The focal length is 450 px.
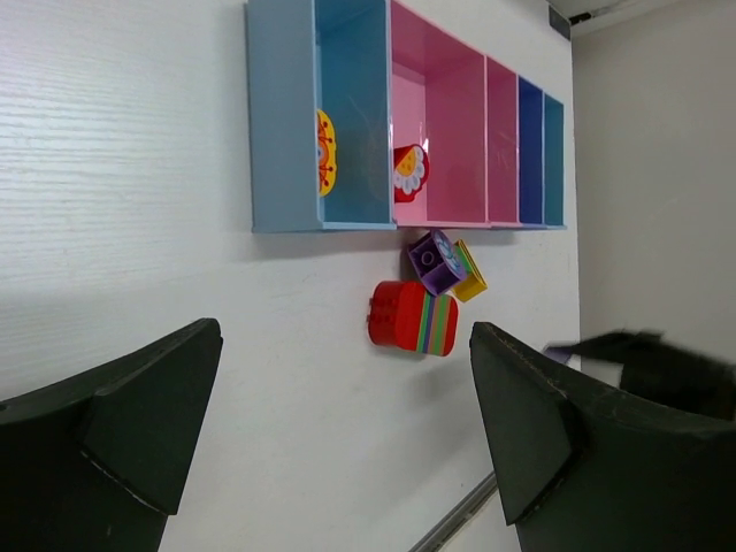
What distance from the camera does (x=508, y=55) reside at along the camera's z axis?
24.94 inches

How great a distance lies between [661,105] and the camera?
0.83m

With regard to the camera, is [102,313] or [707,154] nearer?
[102,313]

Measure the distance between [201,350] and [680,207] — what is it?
0.96m

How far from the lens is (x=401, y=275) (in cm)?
46.2

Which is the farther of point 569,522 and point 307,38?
point 307,38

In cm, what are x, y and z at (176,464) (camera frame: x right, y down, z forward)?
(-4.8, 4.8, 11.7)

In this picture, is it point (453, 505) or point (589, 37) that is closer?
point (453, 505)

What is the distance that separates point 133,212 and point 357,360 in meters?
0.23

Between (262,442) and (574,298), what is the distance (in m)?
0.72

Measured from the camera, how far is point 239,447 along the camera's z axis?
1.064ft

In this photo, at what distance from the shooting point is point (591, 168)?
92.7cm

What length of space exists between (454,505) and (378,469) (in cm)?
17.3

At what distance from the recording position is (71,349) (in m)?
0.24

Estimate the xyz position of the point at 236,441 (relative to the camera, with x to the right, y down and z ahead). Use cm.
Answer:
(-8.8, 11.5, 32.3)

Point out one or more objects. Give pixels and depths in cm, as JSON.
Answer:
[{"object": "containers", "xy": [282, 115], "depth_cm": 29.7}, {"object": "red chunk", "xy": [411, 319], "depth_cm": 42.0}, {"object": "table", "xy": [138, 173], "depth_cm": 26.8}]

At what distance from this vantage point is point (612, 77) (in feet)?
2.88

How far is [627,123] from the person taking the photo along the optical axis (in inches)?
34.35
